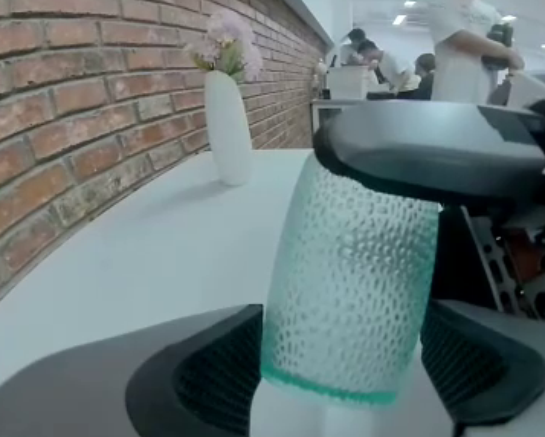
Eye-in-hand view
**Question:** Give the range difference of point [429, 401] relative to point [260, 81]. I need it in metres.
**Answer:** about -0.899m

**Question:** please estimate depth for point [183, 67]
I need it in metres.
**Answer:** about 0.573m

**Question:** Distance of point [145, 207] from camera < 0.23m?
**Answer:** no

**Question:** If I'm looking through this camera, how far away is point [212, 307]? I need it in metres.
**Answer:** about 0.215m

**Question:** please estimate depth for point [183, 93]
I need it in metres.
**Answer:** about 0.595m

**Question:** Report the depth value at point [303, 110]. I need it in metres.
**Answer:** about 1.738m

